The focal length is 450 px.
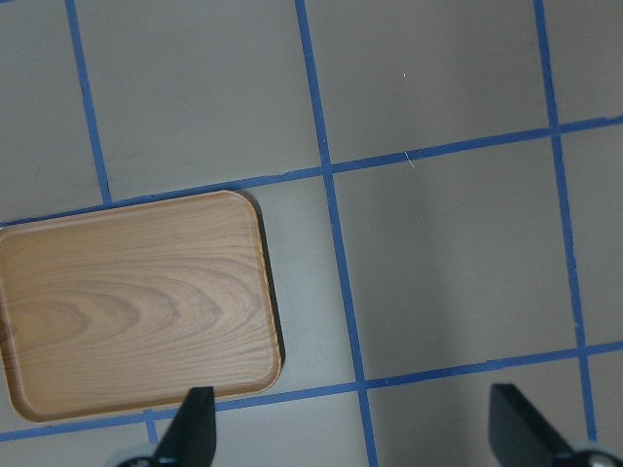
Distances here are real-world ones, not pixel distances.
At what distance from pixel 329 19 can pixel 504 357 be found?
0.409m

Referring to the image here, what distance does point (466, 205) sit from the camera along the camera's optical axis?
1.585 ft

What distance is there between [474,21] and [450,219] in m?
0.207

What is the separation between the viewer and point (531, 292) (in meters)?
0.487

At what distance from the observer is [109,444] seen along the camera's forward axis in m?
0.515

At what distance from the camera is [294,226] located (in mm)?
491

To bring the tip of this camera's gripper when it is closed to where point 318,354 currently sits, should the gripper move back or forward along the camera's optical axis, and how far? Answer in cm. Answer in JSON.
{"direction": "forward", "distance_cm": 33.9}

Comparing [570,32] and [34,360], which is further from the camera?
[34,360]

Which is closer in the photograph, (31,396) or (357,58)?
(357,58)

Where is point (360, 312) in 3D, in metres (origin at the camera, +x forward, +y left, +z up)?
(0.495, -0.051, -0.085)

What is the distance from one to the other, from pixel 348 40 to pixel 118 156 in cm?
27.8

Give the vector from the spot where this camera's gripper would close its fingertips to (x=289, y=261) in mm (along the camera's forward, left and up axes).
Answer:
(333, 39, 29)

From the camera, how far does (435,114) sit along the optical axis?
18.81 inches

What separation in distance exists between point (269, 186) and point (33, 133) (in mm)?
265

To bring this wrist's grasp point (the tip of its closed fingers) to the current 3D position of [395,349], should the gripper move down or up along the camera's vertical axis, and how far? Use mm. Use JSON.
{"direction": "down", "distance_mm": 69}

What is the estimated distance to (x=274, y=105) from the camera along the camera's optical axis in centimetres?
48.3

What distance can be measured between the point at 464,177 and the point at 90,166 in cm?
40.6

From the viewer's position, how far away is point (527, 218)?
482 millimetres

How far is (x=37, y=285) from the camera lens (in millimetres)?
503

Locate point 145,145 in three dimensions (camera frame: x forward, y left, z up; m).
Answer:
(0.490, 0.183, 0.098)

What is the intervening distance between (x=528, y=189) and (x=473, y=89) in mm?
121

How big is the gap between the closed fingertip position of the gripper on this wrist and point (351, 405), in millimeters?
368

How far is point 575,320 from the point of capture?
0.488 meters

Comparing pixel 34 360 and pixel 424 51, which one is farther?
pixel 34 360

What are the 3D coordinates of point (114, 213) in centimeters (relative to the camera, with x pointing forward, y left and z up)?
(49.5, 21.9, 2.4)
